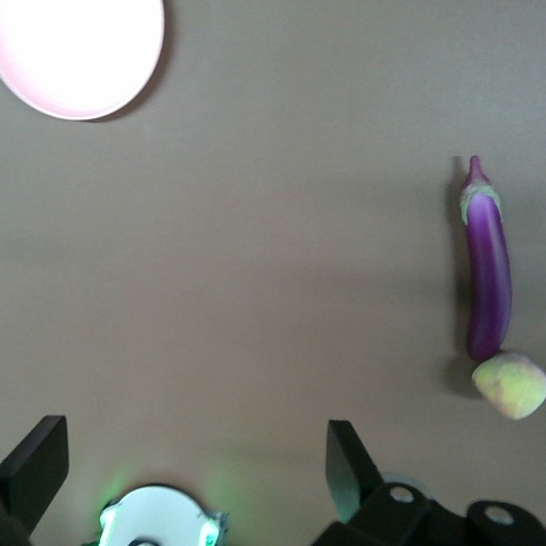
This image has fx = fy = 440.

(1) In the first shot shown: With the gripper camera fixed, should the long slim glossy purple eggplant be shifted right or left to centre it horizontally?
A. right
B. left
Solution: B
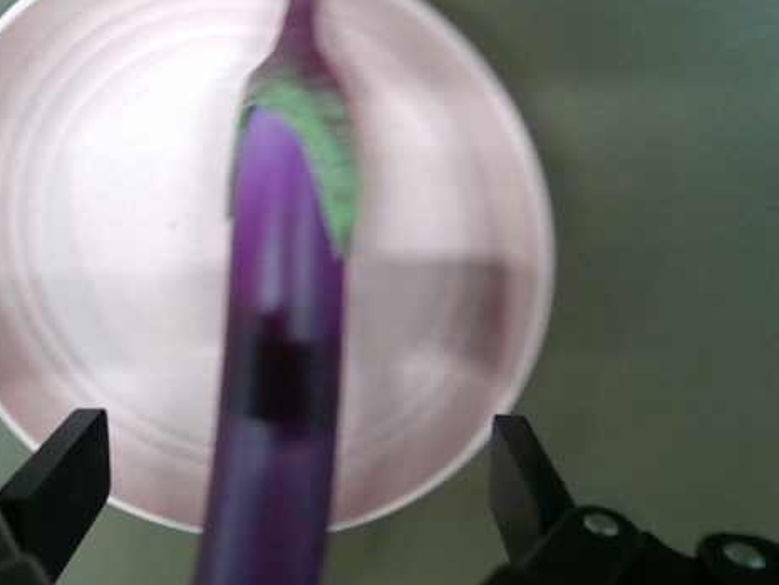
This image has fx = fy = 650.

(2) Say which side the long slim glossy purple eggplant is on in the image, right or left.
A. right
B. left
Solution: B
